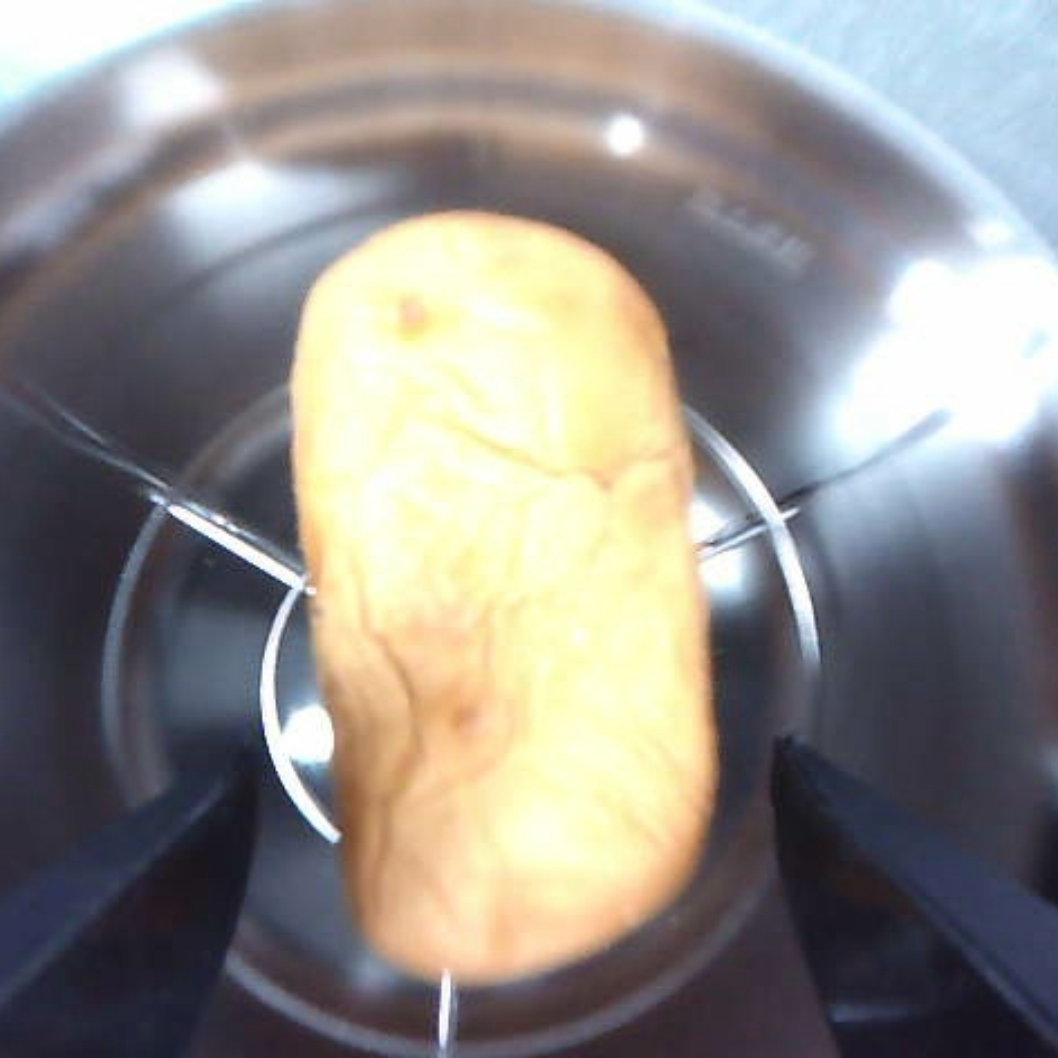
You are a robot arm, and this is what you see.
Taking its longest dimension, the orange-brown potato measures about three inches.
